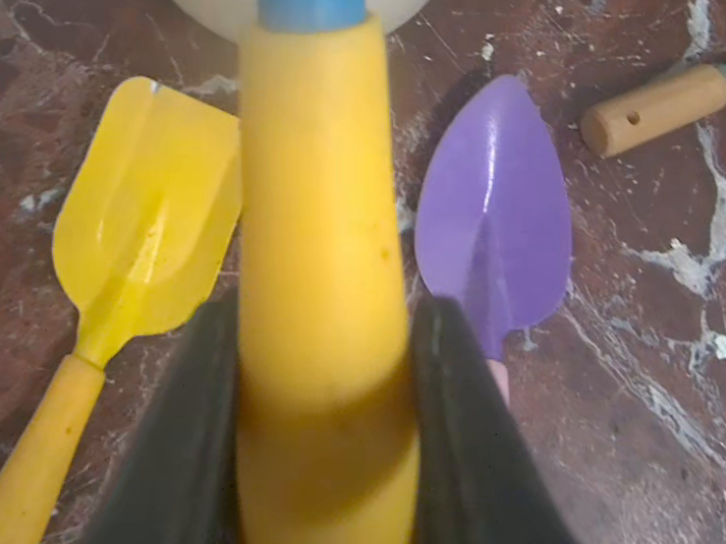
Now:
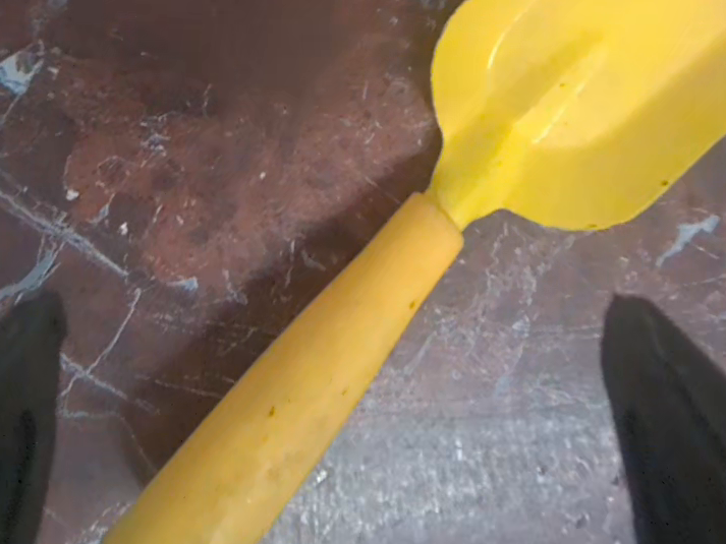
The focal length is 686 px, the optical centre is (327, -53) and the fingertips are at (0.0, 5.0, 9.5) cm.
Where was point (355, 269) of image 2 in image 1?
[26, 432]
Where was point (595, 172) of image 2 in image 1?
[188, 279]
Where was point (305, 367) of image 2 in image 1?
out of view
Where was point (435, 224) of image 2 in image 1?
[77, 370]
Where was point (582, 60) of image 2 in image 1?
[158, 213]
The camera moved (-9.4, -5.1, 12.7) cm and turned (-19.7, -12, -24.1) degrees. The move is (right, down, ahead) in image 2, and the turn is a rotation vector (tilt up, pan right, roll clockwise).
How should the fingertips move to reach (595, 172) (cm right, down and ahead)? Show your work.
Same point in image 1: (188, 279)
Lens distortion: small
Without the rotation = (188, 279) rotated by (19.7, 12, 24.1) degrees = (273, -26)
Shift in x = 273 − 595 = -322 px
Pixels from centre = 273 − 327 = -54 px
Depth = (focal length × move right − pixels from centre × move ahead) / shift = (686 × (-9.4) − (-54) × 12.7) / (-322) = (-6448.4 − (-685.8)) / (-322) = -5762.6 / (-322) = 17.9 cm
Right of the camera ≈ 7.0 cm
Down from the camera ≈ 5.5 cm
Offset = (right, down, depth) − fingertips = (7.0, 5.5, 17.9) − (0.0, 5.0, 9.5) = (7.0, 0.5, 8.4) cm
Between the fingers? no
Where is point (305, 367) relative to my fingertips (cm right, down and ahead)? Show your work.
Same point in image 1: out of view, so can't triangulate
Depth by eye ≈ 15.7 cm
Right of the camera ≈ -0.5 cm
Down from the camera ≈ 9.0 cm
Offset = (right, down, depth) − fingertips = (-0.5, 9.0, 15.7) − (0.0, 5.0, 9.5) = (-0.5, 4.0, 6.2) cm
Between the fingers? no
